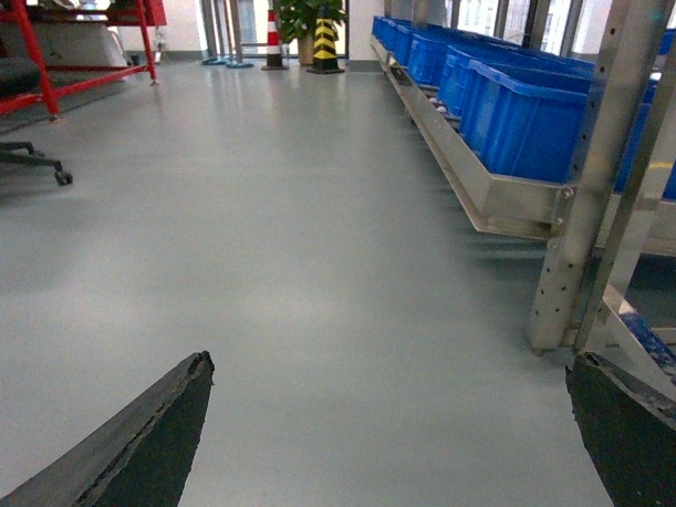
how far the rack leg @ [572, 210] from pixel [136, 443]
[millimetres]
797 mm
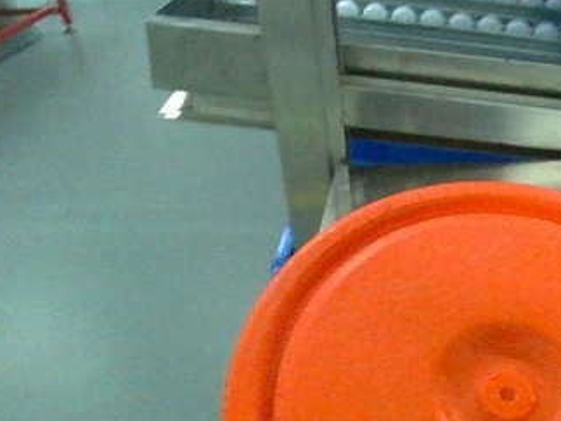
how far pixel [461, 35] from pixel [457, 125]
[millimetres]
229 mm
